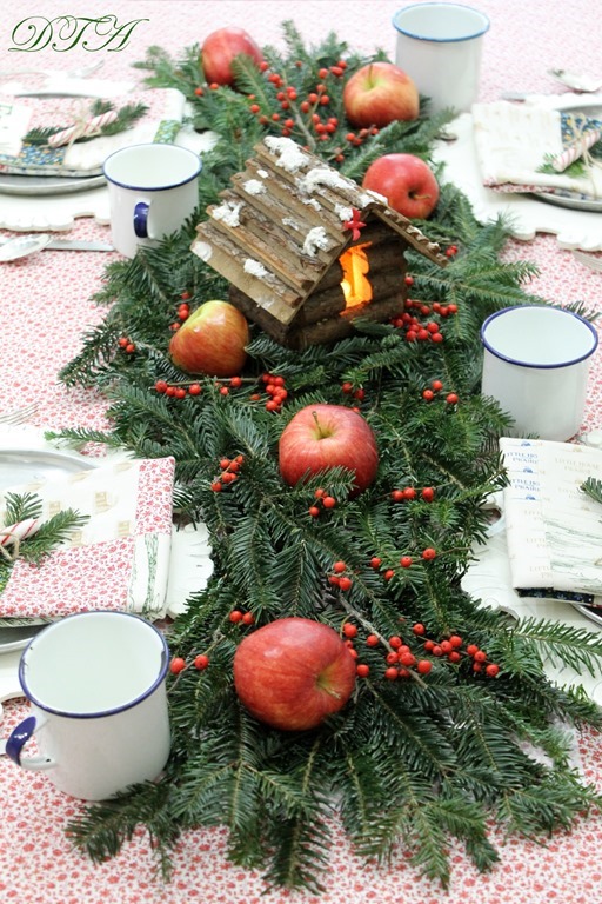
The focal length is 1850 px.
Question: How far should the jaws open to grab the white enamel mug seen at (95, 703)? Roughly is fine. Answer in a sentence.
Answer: The span of the white enamel mug seen at (95, 703) from edge to edge is 8 centimetres.

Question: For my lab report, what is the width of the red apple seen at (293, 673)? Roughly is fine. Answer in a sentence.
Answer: To grasp the red apple seen at (293, 673), the gripper must open about 7 centimetres.

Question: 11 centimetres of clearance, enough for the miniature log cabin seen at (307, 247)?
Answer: no

